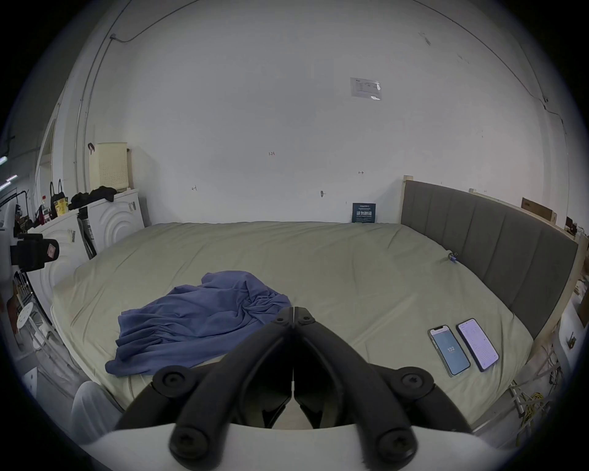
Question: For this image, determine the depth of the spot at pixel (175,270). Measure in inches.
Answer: 22.6

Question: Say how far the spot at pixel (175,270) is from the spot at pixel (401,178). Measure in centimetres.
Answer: 146.0

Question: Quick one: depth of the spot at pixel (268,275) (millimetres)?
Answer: 572

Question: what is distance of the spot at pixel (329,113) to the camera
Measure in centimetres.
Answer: 96.7

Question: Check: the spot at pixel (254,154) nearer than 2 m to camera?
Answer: yes

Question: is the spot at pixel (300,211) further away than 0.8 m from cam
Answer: yes

